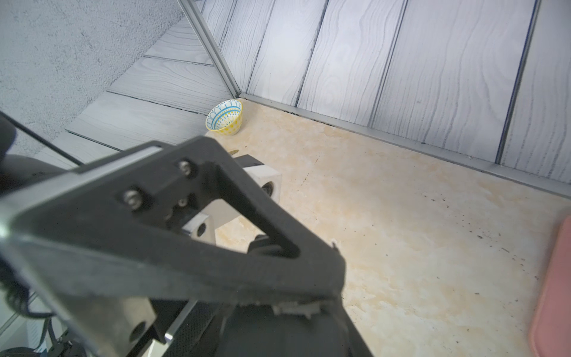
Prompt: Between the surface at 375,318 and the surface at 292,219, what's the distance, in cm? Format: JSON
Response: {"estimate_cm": 31.2}

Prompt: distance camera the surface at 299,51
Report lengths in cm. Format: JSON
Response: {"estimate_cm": 45.3}

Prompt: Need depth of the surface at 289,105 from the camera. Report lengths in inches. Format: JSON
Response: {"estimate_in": 23.5}

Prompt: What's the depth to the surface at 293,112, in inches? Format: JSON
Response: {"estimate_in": 23.0}

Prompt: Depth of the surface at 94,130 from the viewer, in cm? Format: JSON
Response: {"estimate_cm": 50.8}

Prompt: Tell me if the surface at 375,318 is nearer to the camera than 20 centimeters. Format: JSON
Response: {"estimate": false}

